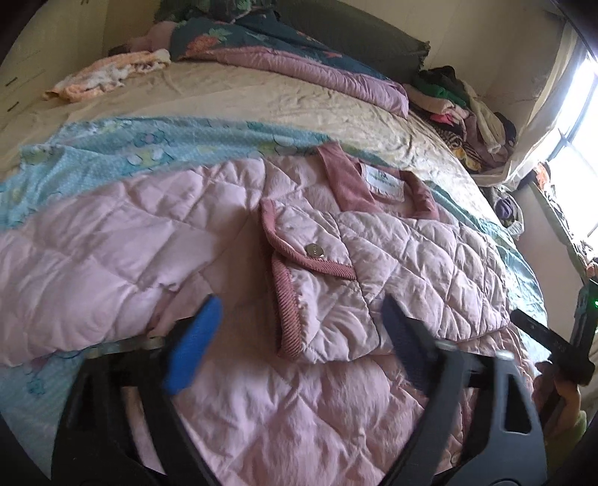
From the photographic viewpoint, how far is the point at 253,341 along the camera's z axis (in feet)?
0.472

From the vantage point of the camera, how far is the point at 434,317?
0.174 m

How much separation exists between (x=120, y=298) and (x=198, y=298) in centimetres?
5.8

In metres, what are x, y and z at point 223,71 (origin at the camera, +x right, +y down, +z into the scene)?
(-0.274, -0.604, 0.645)

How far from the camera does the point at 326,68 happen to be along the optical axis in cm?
81.1

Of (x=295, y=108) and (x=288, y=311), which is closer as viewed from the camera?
(x=288, y=311)

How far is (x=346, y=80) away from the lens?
837 mm

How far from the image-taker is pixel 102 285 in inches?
4.32

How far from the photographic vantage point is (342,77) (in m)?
0.832

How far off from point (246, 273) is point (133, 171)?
0.700 ft

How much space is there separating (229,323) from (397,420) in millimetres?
154

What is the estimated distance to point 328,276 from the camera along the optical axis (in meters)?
0.177

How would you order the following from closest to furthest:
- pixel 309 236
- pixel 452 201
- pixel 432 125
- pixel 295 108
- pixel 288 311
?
1. pixel 288 311
2. pixel 309 236
3. pixel 452 201
4. pixel 295 108
5. pixel 432 125

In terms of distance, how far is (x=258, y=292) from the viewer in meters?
0.167

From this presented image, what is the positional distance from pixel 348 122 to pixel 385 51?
1340mm

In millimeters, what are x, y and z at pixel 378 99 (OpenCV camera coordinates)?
(371, -644, 887)

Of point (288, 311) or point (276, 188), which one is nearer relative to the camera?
point (288, 311)

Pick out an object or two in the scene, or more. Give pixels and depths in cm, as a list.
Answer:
- white label (385, 183): 34.8 cm
- beige bedcover (261, 100): 51.3 cm
- pink quilted jacket (411, 254): 22.1 cm
- folded purple quilt (318, 71): 79.7 cm
